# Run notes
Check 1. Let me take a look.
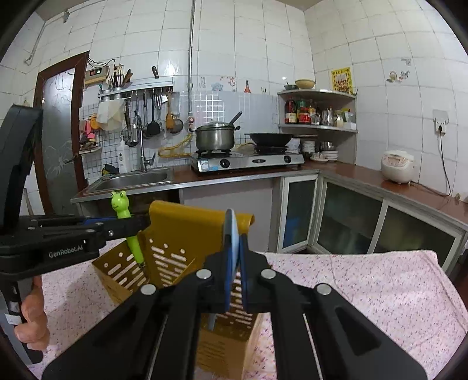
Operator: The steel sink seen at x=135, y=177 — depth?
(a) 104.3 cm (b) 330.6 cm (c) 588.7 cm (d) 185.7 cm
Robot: (a) 104.3 cm
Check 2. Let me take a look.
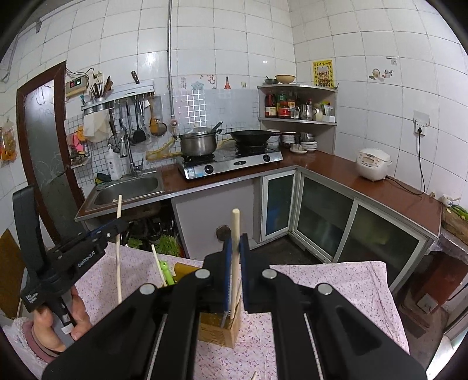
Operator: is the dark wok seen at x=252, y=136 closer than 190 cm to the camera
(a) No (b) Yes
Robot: (b) Yes
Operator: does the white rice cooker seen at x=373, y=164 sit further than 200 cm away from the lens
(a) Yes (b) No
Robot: (b) No
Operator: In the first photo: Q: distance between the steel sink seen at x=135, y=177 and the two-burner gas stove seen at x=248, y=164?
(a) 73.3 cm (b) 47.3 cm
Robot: (a) 73.3 cm
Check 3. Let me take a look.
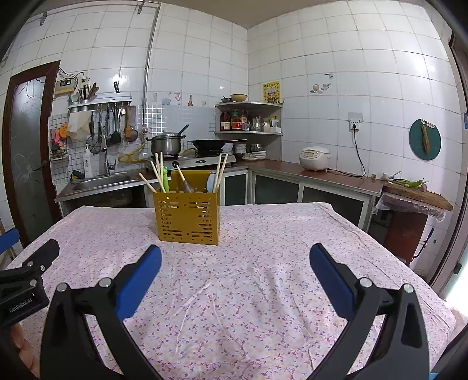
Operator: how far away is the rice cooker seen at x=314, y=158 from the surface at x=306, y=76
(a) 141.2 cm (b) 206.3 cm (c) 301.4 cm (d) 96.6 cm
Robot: (d) 96.6 cm
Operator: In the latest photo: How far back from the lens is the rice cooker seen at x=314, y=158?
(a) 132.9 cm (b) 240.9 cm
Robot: (a) 132.9 cm
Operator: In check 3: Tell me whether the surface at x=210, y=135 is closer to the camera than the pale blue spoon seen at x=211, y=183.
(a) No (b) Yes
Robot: (a) No
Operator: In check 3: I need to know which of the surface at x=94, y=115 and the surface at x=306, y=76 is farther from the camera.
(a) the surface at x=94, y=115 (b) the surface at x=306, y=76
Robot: (b) the surface at x=306, y=76
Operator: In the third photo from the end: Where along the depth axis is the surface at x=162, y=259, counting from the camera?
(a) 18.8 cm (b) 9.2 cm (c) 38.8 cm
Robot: (a) 18.8 cm
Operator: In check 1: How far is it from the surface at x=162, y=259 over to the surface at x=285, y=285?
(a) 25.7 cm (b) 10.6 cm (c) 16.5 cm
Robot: (c) 16.5 cm
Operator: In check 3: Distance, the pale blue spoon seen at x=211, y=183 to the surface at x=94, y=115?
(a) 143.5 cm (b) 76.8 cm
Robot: (a) 143.5 cm
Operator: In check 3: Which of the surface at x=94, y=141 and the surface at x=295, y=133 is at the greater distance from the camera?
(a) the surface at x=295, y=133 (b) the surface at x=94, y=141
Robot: (a) the surface at x=295, y=133
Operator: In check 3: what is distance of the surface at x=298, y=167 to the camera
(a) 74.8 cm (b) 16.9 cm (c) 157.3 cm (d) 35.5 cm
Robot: (c) 157.3 cm
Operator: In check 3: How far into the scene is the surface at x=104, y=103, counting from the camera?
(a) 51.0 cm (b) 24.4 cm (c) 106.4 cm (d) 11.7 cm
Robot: (c) 106.4 cm
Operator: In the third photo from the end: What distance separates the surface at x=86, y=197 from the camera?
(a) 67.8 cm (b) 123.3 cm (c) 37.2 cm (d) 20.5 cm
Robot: (a) 67.8 cm
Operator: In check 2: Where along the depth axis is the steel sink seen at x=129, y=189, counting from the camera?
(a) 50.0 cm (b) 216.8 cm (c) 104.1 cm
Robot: (c) 104.1 cm
